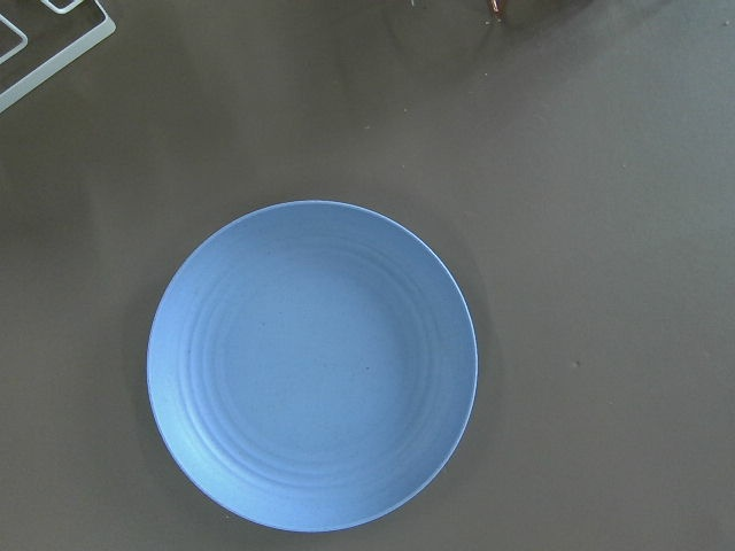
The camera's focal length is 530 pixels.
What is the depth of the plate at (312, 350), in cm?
36.9
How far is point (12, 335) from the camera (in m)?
0.389
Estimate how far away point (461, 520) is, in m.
0.388
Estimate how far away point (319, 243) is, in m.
0.393
